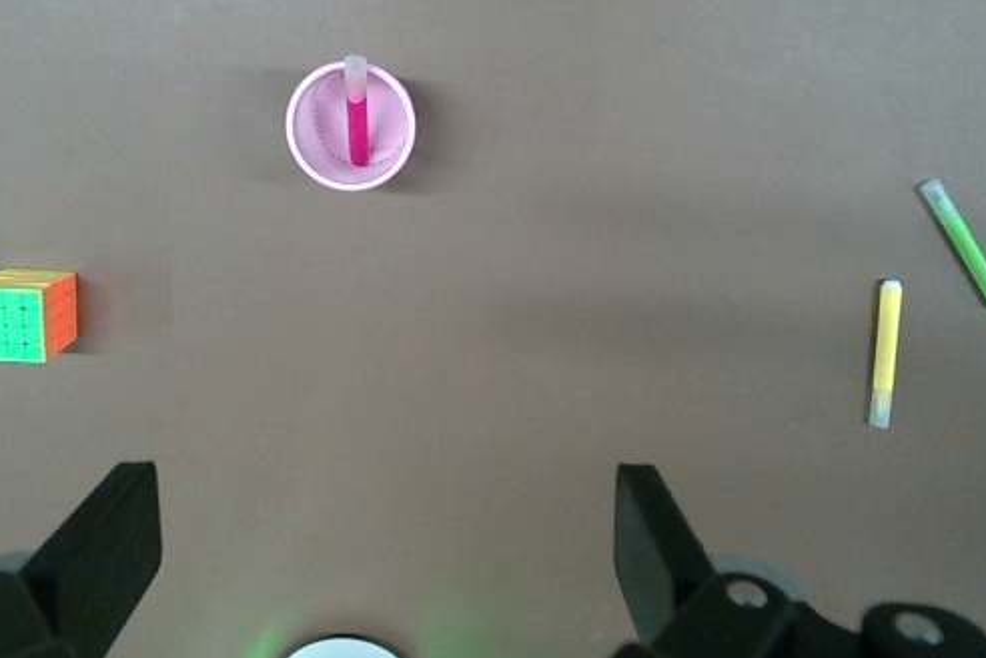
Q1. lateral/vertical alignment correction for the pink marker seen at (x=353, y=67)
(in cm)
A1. Move the gripper 4.7 cm to the left and 13.1 cm up.

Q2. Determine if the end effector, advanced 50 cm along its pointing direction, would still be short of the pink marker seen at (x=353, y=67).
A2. Nope.

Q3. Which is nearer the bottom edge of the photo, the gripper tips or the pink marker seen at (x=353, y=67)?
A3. The gripper tips are closer to the bottom edge than the pink marker seen at (x=353, y=67).

